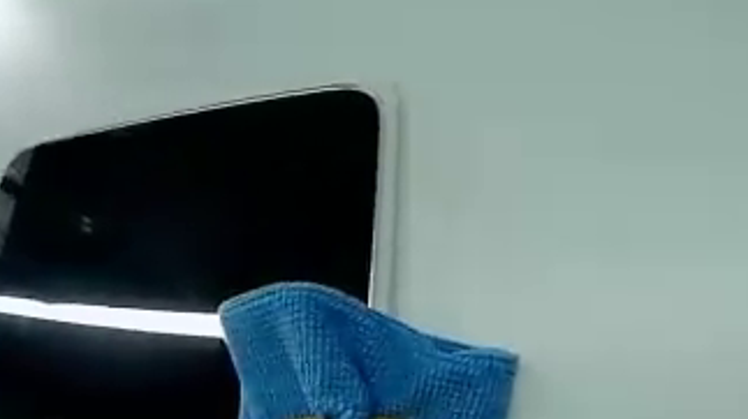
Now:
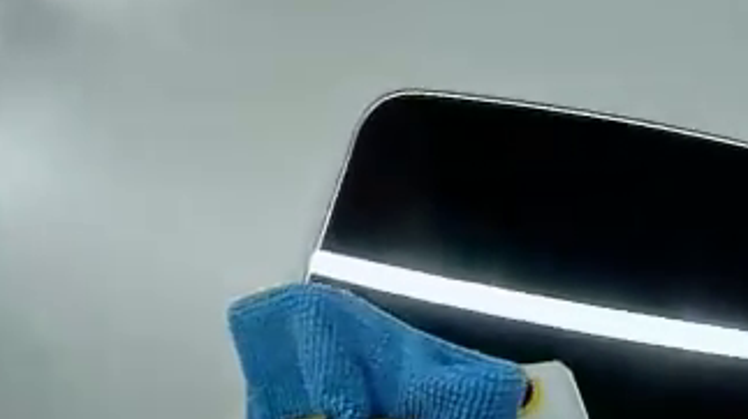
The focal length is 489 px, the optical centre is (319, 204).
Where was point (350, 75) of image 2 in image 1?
[15, 137]
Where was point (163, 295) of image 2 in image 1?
out of view
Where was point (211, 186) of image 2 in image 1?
out of view
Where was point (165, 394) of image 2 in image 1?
out of view
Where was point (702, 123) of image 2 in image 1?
[171, 96]
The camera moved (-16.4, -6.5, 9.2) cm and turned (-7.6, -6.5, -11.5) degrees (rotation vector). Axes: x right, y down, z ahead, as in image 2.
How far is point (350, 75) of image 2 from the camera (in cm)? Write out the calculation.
Match in image 1: (15, 137)
Lens distortion: too large to triangulate
Depth by eye ~ 19.2 cm
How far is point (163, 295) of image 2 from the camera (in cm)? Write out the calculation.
Match in image 1: out of view, so can't triangulate
Depth by eye ~ 18.4 cm
